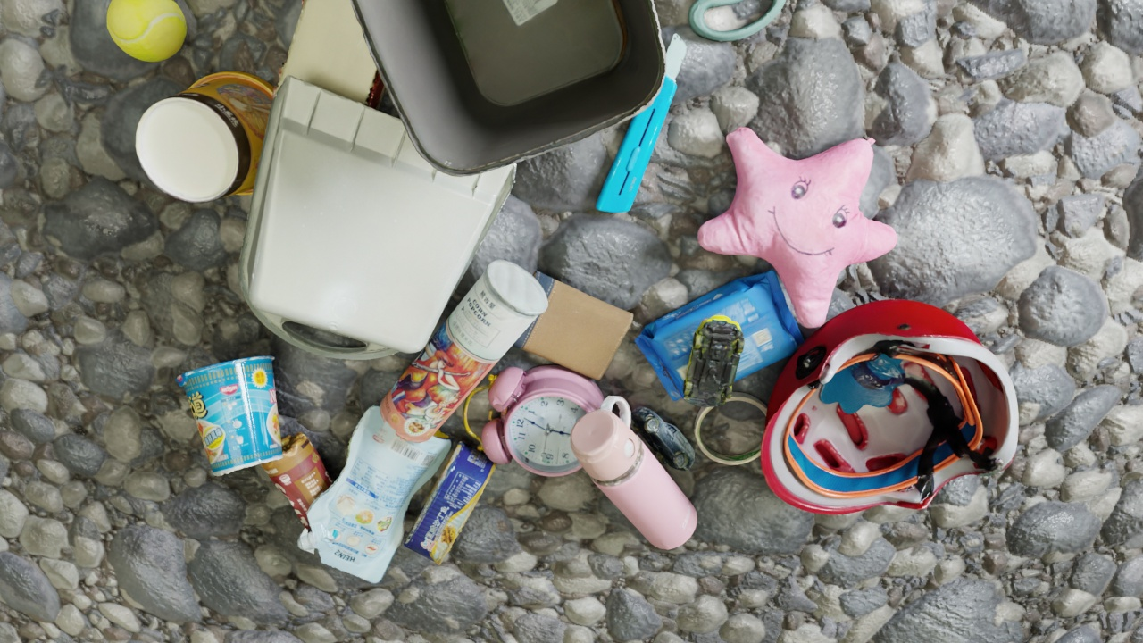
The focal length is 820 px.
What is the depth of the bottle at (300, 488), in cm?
94.4
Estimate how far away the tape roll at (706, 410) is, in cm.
90.4
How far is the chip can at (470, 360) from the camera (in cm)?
84.0
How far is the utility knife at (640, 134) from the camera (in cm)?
78.7
